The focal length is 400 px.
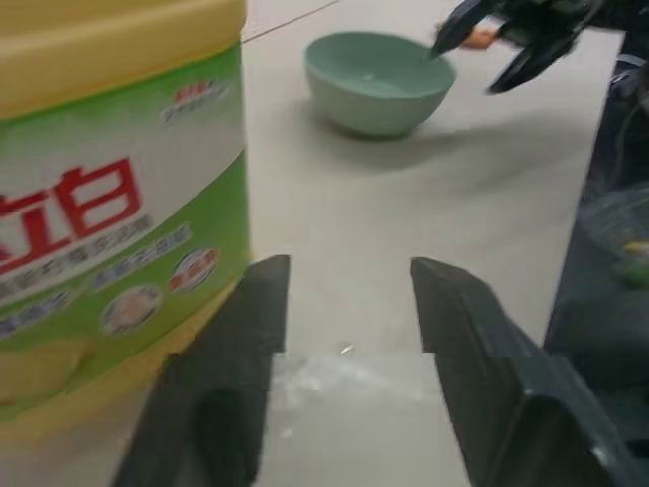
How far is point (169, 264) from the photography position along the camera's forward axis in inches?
5.33

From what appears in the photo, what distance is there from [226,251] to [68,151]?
0.240 ft

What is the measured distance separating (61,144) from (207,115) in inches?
1.52

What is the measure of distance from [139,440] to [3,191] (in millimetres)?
65

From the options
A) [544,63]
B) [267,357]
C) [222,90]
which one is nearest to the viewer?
[267,357]

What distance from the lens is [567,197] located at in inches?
12.78

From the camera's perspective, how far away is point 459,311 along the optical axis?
7.0 cm

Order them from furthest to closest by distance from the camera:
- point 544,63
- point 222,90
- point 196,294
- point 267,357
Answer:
1. point 544,63
2. point 196,294
3. point 222,90
4. point 267,357

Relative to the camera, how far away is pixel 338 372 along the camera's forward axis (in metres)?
0.21

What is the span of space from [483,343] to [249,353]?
3.9cm

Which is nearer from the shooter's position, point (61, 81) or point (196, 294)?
point (61, 81)

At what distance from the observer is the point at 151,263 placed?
12.9 cm

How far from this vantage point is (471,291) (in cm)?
7.6

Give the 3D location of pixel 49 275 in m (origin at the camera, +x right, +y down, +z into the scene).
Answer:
(-0.074, 0.008, 0.106)

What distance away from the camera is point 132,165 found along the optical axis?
105 millimetres

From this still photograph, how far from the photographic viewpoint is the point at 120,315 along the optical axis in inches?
5.22

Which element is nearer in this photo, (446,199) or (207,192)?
(207,192)

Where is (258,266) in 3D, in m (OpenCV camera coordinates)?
(-0.015, 0.005, 0.090)

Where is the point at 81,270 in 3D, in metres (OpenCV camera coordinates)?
(-0.068, 0.007, 0.112)

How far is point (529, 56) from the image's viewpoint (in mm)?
303

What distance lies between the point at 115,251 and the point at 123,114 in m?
0.04

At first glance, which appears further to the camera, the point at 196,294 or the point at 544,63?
the point at 544,63
